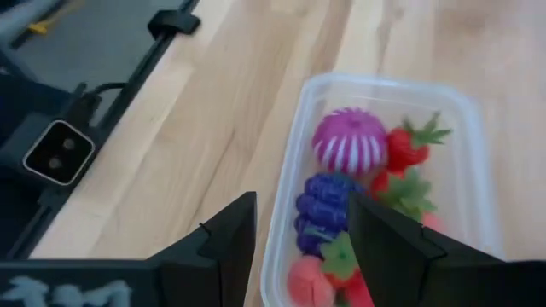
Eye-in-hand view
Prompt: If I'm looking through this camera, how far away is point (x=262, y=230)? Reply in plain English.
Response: Point (x=262, y=230) sits about 8.2in away.

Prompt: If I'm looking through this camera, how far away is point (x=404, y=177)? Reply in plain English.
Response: 7.4in from the camera.

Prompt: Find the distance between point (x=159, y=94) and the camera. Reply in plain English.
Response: Approximately 10.8in.

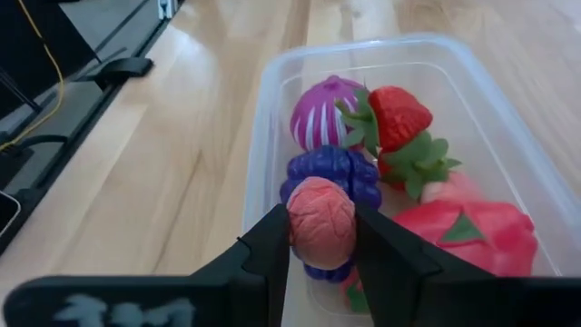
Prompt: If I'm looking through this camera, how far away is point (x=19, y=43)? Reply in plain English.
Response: Point (x=19, y=43) sits about 71.8in away.

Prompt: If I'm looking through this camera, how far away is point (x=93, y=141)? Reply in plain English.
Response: 9.7in from the camera.

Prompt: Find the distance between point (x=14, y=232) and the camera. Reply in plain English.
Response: Approximately 7.6in.

